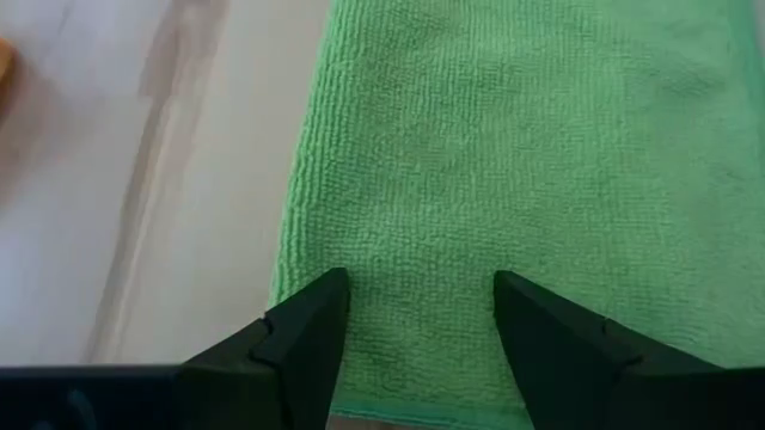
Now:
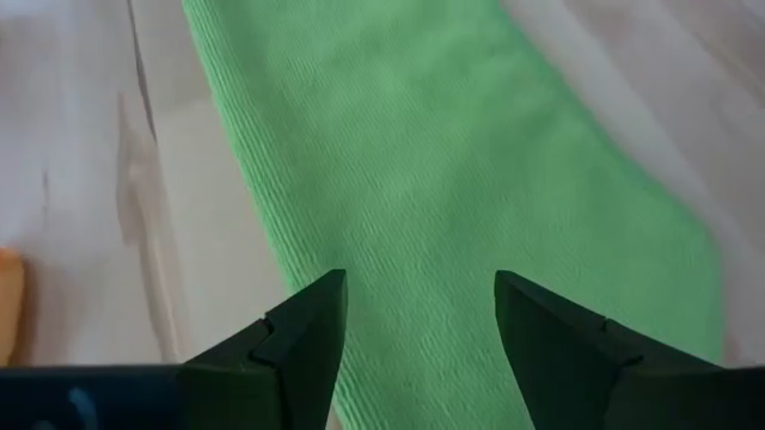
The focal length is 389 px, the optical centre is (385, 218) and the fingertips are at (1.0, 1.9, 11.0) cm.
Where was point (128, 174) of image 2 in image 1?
[181, 18]
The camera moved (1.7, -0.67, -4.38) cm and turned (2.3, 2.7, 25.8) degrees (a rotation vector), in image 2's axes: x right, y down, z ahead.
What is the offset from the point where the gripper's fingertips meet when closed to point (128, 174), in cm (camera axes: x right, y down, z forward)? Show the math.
Match in image 1: (181, 18)
Lens distortion: small
With the camera's turn undone = (181, 18) rotated by (-2.3, -2.7, -25.8) degrees = (96, 145)
Disparity in x = 96 - 128 = -32 px
Pixels from centre = 96 - 385 = -289 px
Depth = (focal length · move right - pixels from centre · move ahead) / disparity = (389 · 1.7 - (-289) · (-4.38)) / (-32) = (661.3 - 1265.82) / (-32) = -604.52 / (-32) = 18.9 cm
Right of the camera ≈ -12.6 cm
Down from the camera ≈ -2.2 cm
Offset = (right, down, depth) - fingertips = (-12.6, -2.2, 18.9) - (1.0, 1.9, 11.0) = (-13.6, -4.1, 7.9) cm
Between the fingers? no
